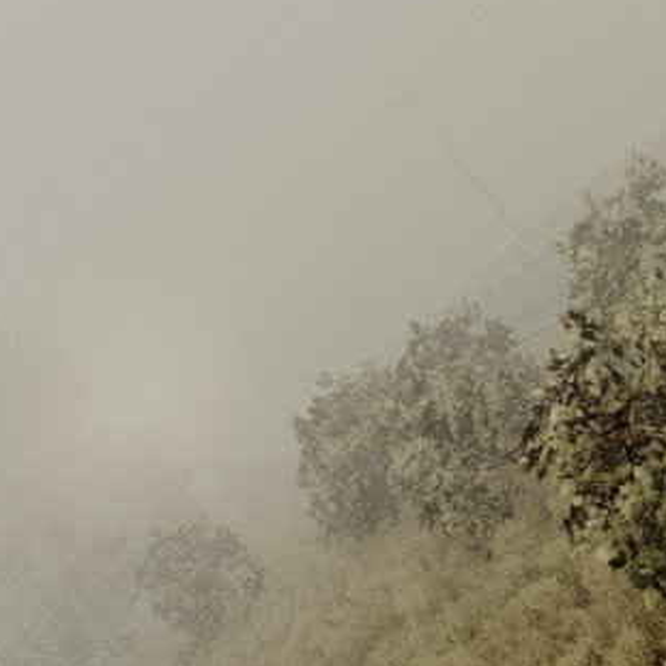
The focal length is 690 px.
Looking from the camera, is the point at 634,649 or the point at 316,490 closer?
the point at 634,649

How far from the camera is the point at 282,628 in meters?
15.5

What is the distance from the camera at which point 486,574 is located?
31.1ft

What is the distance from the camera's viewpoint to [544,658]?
6.66m

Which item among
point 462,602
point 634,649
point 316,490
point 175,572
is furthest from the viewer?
point 175,572

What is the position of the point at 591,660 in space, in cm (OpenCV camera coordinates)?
(248, 316, 643)

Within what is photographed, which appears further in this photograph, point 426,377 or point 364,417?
point 364,417

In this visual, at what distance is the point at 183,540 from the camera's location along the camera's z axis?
20.4 meters

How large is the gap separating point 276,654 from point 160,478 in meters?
24.3

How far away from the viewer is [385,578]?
12.3 meters

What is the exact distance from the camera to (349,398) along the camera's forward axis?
47.5 feet

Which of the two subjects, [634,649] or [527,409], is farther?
[527,409]

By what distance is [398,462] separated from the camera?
36.5 ft

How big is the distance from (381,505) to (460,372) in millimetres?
3565

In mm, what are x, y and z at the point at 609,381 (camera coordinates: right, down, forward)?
(2056, 378, 5100)

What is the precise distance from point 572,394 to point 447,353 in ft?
33.0

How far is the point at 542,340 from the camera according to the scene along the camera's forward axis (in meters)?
19.9

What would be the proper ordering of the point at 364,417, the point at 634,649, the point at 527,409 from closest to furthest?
the point at 634,649 < the point at 527,409 < the point at 364,417

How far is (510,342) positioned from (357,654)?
7.49 metres

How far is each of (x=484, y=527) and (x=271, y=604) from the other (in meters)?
10.1

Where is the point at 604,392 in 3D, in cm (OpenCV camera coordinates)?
(213, 48, 536)

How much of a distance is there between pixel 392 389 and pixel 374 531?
3192 mm
